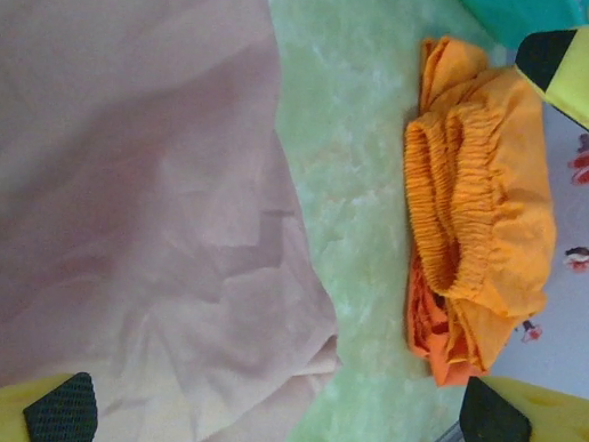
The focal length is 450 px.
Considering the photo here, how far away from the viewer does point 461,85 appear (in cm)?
41.7

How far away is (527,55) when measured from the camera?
0.695 feet

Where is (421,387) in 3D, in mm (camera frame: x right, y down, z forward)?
(126, 166, 447)

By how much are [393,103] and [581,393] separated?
21.05 inches

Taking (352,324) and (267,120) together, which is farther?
(352,324)

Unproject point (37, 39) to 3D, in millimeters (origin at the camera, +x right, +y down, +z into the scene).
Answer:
(-84, -59, 142)

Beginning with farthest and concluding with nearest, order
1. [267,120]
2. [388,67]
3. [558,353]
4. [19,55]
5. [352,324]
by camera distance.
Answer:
[558,353]
[388,67]
[352,324]
[267,120]
[19,55]

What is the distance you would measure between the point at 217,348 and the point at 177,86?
0.337 feet

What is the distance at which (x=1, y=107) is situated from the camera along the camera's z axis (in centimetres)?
13.3

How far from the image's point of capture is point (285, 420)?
222mm

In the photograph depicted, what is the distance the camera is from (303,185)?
28.2cm

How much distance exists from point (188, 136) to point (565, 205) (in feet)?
2.122

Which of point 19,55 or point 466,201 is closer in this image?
point 19,55

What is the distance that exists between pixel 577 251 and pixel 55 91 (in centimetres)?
69.8

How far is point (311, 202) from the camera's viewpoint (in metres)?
0.289

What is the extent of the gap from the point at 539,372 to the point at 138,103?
27.90 inches

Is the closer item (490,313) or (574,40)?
(574,40)

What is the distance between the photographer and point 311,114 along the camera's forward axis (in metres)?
0.286

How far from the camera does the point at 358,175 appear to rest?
1.104 ft

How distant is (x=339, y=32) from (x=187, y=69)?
161 mm

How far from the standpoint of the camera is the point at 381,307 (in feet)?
1.222

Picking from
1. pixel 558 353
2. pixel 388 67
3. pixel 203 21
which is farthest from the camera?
pixel 558 353

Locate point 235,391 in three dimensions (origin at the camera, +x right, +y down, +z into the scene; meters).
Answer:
(-0.021, 0.062, 0.161)
